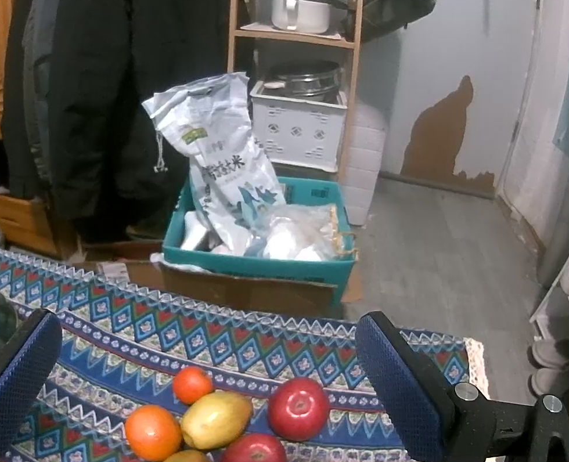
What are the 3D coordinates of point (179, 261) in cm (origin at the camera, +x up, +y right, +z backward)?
(-5.6, -18.9, -62.5)

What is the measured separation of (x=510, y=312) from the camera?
1075mm

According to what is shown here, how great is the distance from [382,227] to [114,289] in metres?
1.120

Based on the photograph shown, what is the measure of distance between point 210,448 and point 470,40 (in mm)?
1715

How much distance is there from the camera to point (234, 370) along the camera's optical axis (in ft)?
1.411

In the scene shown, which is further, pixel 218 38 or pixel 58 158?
pixel 218 38

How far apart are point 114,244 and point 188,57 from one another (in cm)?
53.7

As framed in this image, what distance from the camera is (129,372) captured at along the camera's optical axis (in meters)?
0.395

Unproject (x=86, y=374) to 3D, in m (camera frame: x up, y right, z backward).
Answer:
(-0.183, -0.236, -0.369)

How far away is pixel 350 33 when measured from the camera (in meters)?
0.765

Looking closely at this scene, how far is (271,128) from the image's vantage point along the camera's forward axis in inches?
31.87

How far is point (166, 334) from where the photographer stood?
0.448 m

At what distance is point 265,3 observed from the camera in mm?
918

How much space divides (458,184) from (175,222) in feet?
5.088

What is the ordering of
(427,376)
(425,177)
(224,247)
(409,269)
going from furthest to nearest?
(425,177)
(409,269)
(224,247)
(427,376)

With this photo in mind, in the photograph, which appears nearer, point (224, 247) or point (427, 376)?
point (427, 376)

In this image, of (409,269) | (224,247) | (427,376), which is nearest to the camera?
(427,376)

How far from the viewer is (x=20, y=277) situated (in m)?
0.467

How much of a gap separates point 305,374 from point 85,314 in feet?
1.008

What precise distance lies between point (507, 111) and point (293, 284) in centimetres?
151.2

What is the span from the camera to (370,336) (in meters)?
0.109

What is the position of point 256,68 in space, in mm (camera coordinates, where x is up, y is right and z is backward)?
(491, -68, -1007)

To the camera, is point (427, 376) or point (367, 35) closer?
point (427, 376)
